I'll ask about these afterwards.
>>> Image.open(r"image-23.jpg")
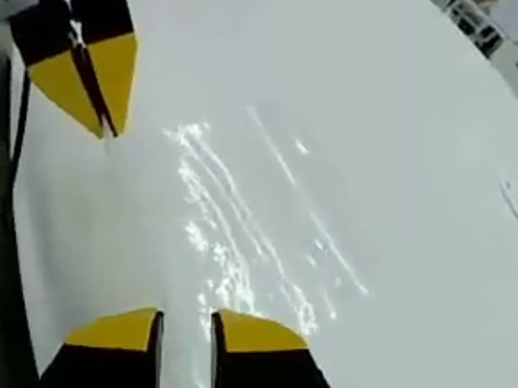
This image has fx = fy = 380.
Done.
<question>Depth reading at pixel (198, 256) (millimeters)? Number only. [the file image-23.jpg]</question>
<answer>224</answer>
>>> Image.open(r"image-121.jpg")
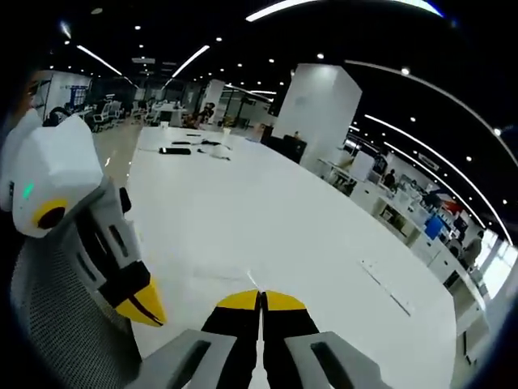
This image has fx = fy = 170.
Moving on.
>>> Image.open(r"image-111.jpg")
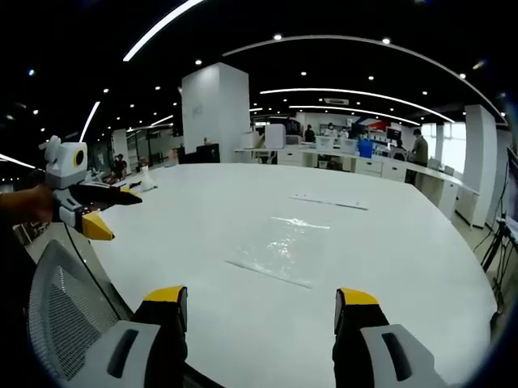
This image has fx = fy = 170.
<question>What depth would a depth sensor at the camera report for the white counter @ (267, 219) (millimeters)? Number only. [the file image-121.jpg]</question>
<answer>509</answer>
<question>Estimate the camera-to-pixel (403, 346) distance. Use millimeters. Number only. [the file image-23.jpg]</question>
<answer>258</answer>
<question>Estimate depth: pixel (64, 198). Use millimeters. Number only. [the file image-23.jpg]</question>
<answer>200</answer>
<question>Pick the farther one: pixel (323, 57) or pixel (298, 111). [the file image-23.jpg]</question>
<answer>pixel (323, 57)</answer>
